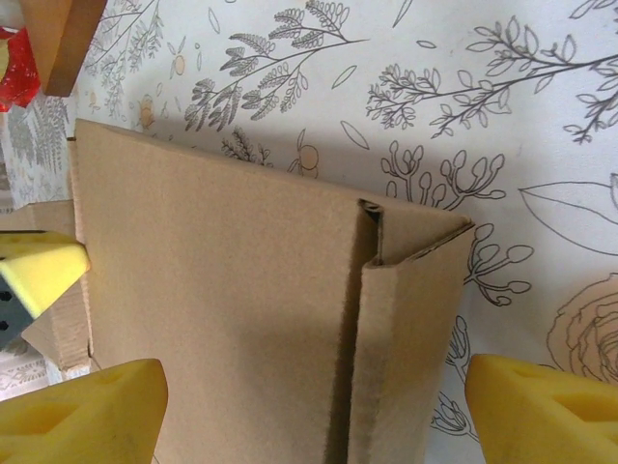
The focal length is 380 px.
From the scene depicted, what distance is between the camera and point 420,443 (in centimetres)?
10.3

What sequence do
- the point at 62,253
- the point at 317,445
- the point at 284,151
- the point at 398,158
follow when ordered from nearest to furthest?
1. the point at 317,445
2. the point at 398,158
3. the point at 284,151
4. the point at 62,253

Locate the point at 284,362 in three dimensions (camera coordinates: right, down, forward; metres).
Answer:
(-0.007, 0.032, 0.093)

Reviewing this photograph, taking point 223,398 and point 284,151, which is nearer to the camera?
point 223,398

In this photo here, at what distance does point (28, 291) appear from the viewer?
19.1 centimetres

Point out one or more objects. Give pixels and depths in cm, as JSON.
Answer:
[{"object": "box", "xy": [222, 319], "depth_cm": 11.2}]

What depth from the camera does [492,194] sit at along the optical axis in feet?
0.308

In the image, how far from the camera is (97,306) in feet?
0.734

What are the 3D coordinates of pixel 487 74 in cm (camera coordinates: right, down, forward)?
(4.2, -3.8, 9.0)

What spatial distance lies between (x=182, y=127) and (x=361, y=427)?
16.7cm

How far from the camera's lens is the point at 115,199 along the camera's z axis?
16.5 cm

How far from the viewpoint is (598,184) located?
3.10 inches

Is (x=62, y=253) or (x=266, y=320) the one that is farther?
(x=62, y=253)

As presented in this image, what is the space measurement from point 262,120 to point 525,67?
9.5 cm

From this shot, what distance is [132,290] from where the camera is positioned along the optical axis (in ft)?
0.551

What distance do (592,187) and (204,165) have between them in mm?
94

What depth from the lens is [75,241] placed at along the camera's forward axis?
0.705 ft

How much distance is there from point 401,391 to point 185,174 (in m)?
0.084
